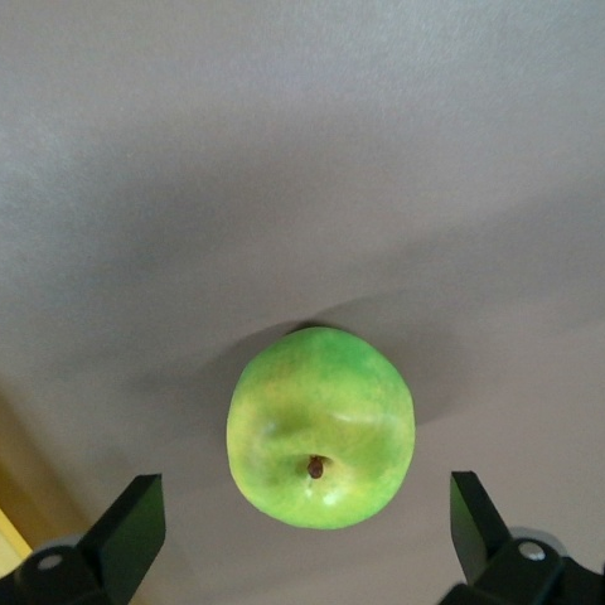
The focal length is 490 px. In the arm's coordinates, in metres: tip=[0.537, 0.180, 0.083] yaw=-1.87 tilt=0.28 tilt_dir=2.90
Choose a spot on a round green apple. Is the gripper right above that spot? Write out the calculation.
Round green apple: at (320, 419)
Spot straight below the gripper: (309, 445)
Error right in the image ≈ 0.005 m
Error up in the image ≈ 0.011 m
Image right, in the arm's axes = (cos(yaw), sin(yaw)) = (cos(-1.87), sin(-1.87)) = (-0.295, -0.956)
Image up, in the arm's axes = (-sin(yaw), cos(yaw)) = (0.956, -0.295)
Move = error right * image right + error up * image up = 0.005 * (-0.295, -0.956) + 0.011 * (0.956, -0.295) = (0.009, -0.008) m
New position = tip + move = (0.537, 0.180) + (0.009, -0.008) = (0.546, 0.172) m
Length of the move = sqrt(0.009^2 + (-0.008)^2) = 0.012 m
Lined up (within 0.02 m)? 0.012 < 0.02, so yes
